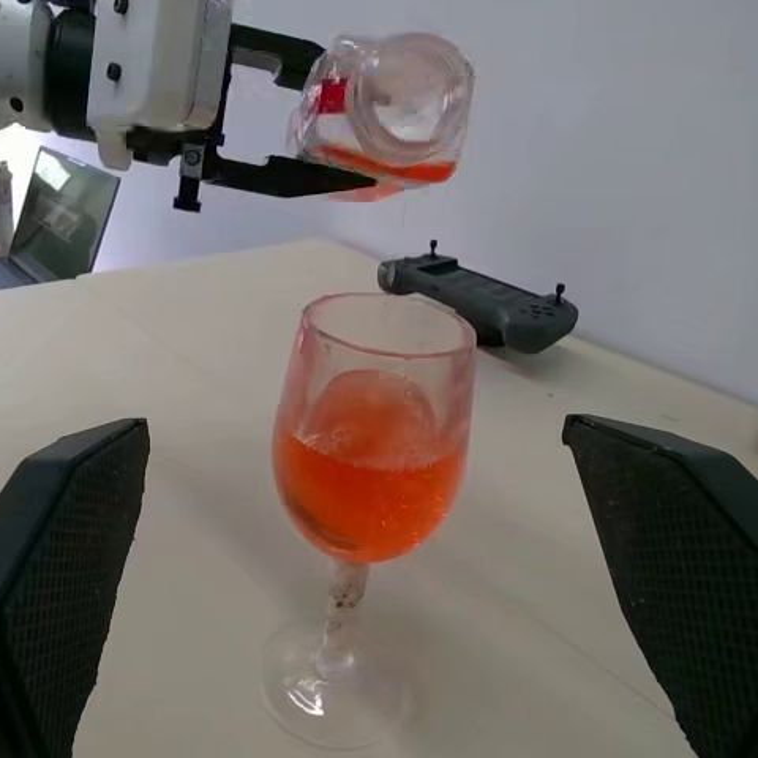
Width of the bottle please.
Answer: Roughly 6.6 cm.
Which is closest to the camera between the dark handheld controller and the laptop?
Answer: The dark handheld controller.
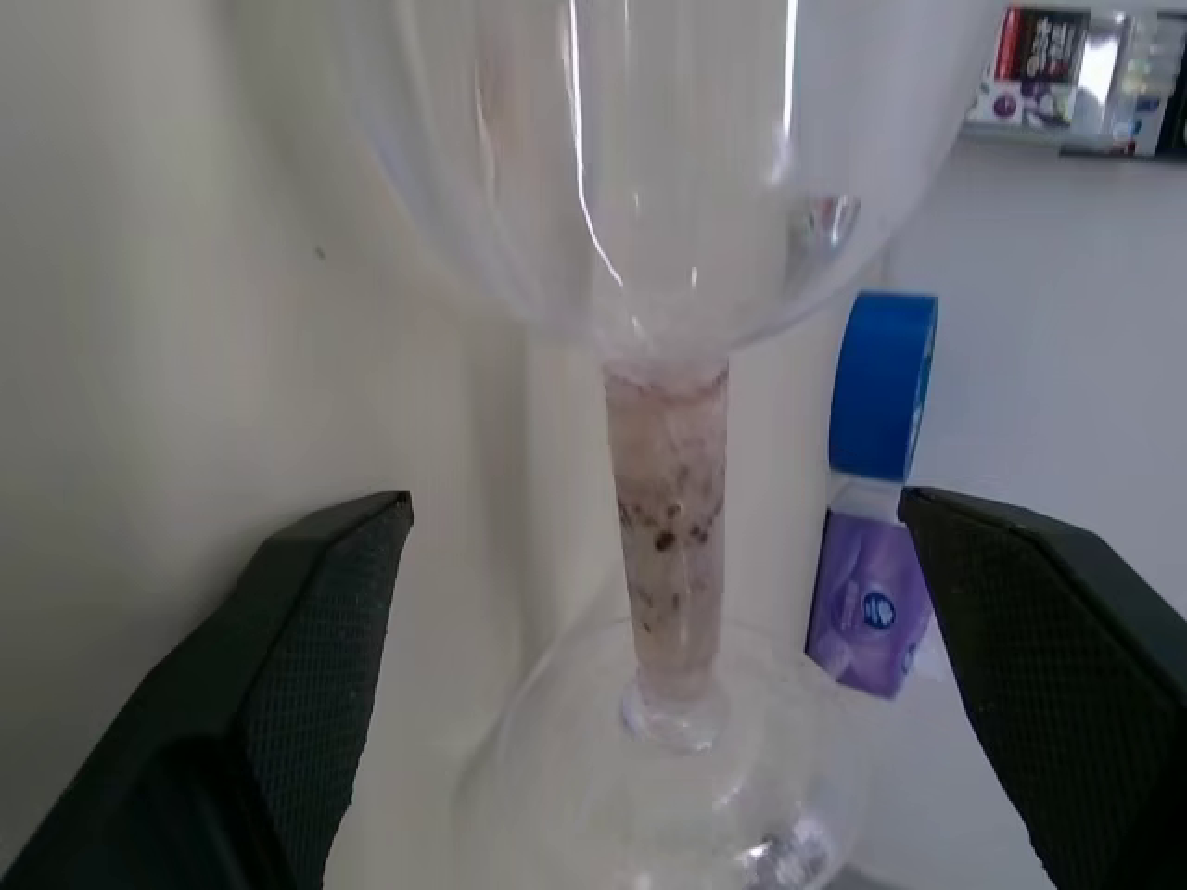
Width of the thin stem please.
Answer: Roughly 1.4 cm.
